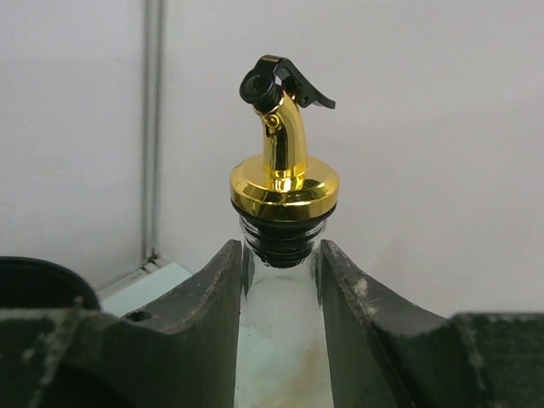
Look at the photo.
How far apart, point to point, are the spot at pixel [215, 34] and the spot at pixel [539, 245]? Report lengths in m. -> About 0.540 metres, straight-line.
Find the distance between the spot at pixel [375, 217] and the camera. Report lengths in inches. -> Close to 20.7 inches.
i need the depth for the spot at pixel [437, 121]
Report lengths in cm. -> About 43.5 centimetres from the camera.
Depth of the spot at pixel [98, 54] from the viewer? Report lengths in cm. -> Roughly 59.2 centimetres.
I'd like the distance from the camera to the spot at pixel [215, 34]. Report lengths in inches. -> Close to 22.9 inches.
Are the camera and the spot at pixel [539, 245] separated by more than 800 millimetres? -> No
